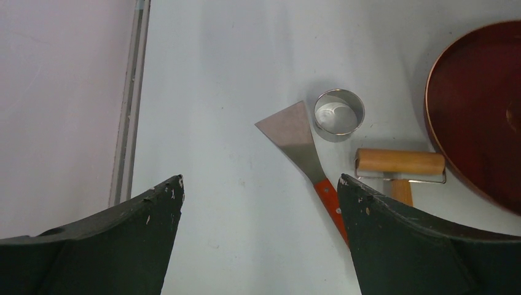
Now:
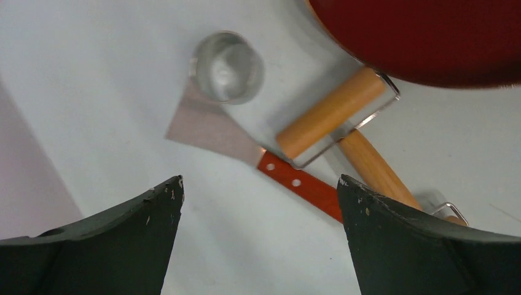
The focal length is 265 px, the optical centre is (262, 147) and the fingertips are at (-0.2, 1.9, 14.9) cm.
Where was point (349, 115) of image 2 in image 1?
[404, 172]
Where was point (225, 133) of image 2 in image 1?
[304, 149]
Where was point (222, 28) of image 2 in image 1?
[349, 89]
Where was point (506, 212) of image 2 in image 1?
out of view
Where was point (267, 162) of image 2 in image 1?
[324, 186]
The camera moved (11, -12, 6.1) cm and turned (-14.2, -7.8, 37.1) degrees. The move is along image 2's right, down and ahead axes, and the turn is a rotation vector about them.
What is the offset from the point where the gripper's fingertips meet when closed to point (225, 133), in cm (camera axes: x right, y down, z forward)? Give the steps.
Match in image 1: (304, 149)
Lens distortion: small
With the camera's turn undone = (304, 149) rotated by (14.2, 7.8, -37.1) degrees = (313, 46)
Parallax in x = 313 - 225 = 88 px
Pixels from centre = 313 - 262 = 51 px
Depth = (focal length * move right - pixels from centre * move ahead) / parallax = (265 * 11 - 51 * 6.1) / 88 = (2915 - 311.1) / 88 = 2603.9 / 88 = 29.6 cm
Right of the camera = (x - centre x) * depth / focal length = (225 - 262) * 29.6 / 265 = -4.1 cm
Down from the camera = (y - centre y) * depth / focal length = (133 - 147) * 29.6 / 265 = -1.6 cm
Offset = (right, down, depth) - fingertips = (-4.1, -1.6, 29.6) - (-0.2, 1.9, 14.9) = (-3.9, -3.5, 14.7) cm
Is that point where the fingertips would close? no
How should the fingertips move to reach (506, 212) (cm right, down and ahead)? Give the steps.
Match in image 1: out of view, so can't triangulate
Depth by eye ~ 21.6 cm
Right of the camera ~ 20.1 cm
Down from the camera ~ 5.3 cm
Offset = (right, down, depth) - fingertips = (20.1, 5.3, 21.6) - (-0.2, 1.9, 14.9) = (20.3, 3.4, 6.7) cm
Is that point where the fingertips would close? no
